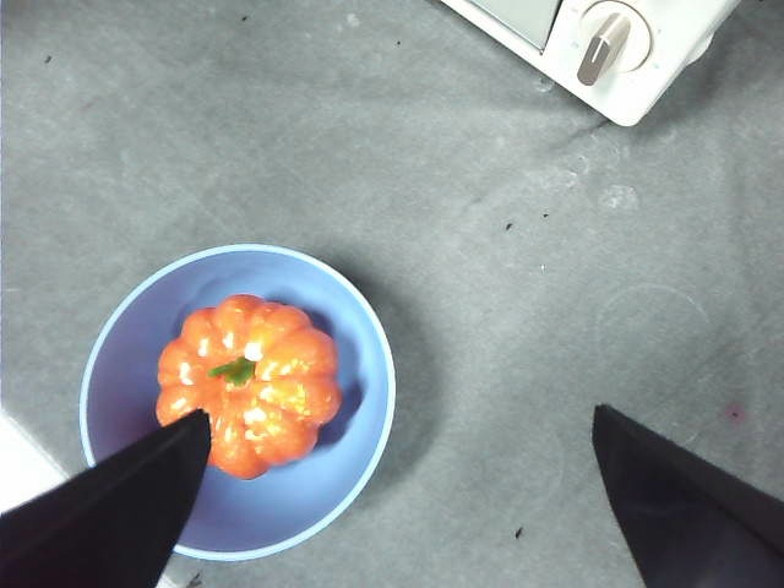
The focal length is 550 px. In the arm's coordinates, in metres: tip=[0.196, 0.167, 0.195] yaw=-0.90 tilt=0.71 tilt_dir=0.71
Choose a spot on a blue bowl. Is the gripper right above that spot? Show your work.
Blue bowl: at (243, 520)
Where the gripper would land: (412, 459)
Offset right in the picture ≈ -0.076 m
Offset up in the picture ≈ -0.028 m
Picture right, in the arm's axes = (cos(yaw), sin(yaw)) = (cos(-0.90), sin(-0.90)) = (0.622, -0.783)
Picture up, in the arm's axes = (-sin(yaw), cos(yaw)) = (0.783, 0.622)
Move = offset right × picture right + offset up × picture up = -0.076 × (0.622, -0.783) + (-0.028) × (0.783, 0.622) = (-0.069, 0.042) m
Goal = tip + move = (0.196, 0.167) + (-0.069, 0.042) = (0.127, 0.209) m
Length of the move = √((-0.069)² + 0.042²) = 0.081 m
Lined up (within 0.02 m)? 0.081 ≥ 0.02, so no
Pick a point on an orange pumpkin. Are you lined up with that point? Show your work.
Orange pumpkin: at (249, 360)
Where the gripper would land: (412, 459)
Offset right in the picture ≈ -0.071 m
Offset up in the picture ≈ 0.038 m
Picture right, in the arm's axes = (cos(yaw), sin(yaw)) = (cos(-0.90), sin(-0.90)) = (0.622, -0.783)
Picture up, in the arm's axes = (-sin(yaw), cos(yaw)) = (0.783, 0.622)
Move = offset right × picture right + offset up × picture up = -0.071 × (0.622, -0.783) + 0.038 × (0.783, 0.622) = (-0.014, 0.079) m
Goal = tip + move = (0.196, 0.167) + (-0.014, 0.079) = (0.182, 0.246) m
Length of the move = √((-0.014)² + 0.079²) = 0.080 m
Lined up (within 0.02 m)? 0.080 ≥ 0.02, so no
